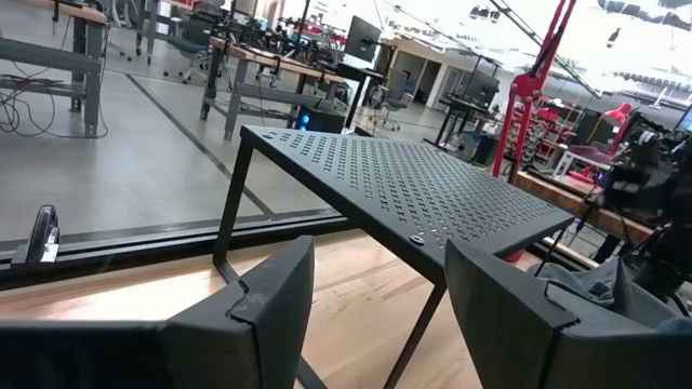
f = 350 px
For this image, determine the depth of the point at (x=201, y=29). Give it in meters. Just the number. 3.542
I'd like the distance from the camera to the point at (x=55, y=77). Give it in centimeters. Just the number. 244.5
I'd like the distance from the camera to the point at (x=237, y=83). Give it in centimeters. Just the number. 322.9
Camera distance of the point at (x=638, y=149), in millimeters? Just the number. 492
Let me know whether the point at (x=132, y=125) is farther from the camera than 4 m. No.
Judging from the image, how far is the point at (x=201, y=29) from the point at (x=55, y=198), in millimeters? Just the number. 2473
